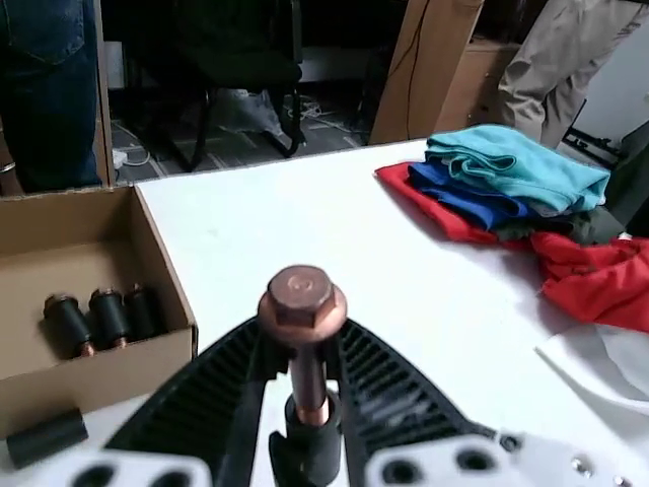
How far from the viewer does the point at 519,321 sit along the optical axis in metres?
0.395

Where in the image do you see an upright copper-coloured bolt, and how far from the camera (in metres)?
(301, 302), 0.113 metres

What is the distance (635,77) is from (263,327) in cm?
264.4

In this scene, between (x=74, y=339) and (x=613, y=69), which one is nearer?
(x=74, y=339)

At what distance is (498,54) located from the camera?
73.52 inches

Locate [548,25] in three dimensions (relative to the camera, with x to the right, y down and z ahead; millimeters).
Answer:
(750, -728, 1541)

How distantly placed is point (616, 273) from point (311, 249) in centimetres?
25.0

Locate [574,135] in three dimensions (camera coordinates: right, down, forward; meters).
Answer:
(1.322, -0.569, 2.434)

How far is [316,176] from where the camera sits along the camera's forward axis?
1.748 feet

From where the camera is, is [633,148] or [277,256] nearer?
[277,256]

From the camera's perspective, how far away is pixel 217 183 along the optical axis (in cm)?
48.8

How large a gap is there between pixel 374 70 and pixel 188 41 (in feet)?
3.220

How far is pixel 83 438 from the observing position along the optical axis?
254mm

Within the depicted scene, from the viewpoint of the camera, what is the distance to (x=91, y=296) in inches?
12.22

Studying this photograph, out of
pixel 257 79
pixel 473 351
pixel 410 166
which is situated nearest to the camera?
pixel 473 351

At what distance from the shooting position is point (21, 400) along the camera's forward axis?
234mm

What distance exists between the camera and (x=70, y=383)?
245 millimetres

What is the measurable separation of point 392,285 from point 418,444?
0.328 meters
